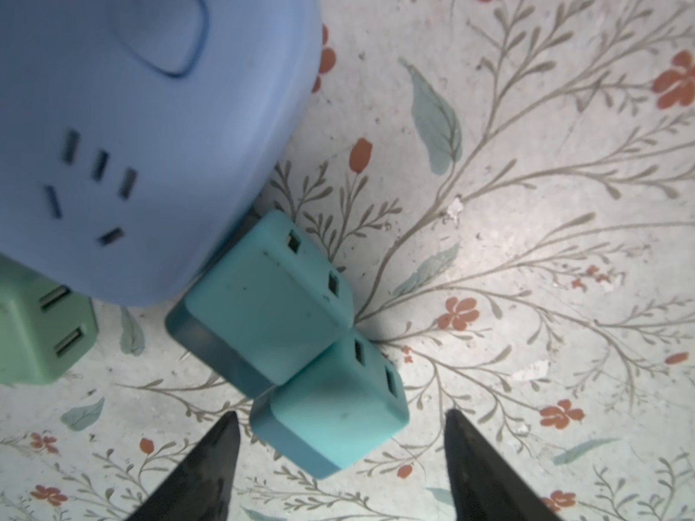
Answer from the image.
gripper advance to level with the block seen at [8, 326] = 0.011 m.
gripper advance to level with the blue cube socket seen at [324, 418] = 0.005 m.
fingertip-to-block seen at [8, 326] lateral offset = Left: 0.100 m.
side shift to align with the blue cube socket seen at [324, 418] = Left: 0.005 m.
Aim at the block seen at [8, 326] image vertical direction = Up.
